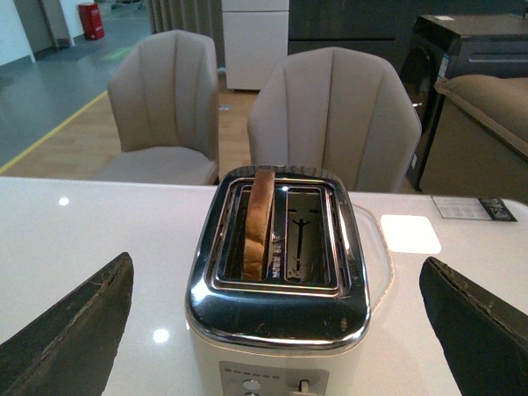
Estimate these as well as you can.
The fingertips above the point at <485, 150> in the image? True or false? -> false
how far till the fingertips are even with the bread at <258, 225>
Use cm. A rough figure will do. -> 18
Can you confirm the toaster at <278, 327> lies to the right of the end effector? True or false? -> true
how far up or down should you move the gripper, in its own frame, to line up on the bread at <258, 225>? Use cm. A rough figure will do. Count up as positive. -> -12
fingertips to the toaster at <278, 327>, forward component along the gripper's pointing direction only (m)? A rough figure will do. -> 0.09
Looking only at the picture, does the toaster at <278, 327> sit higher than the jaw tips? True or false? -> false
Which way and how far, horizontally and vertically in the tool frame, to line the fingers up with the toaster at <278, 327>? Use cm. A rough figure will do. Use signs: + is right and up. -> (1, -14)
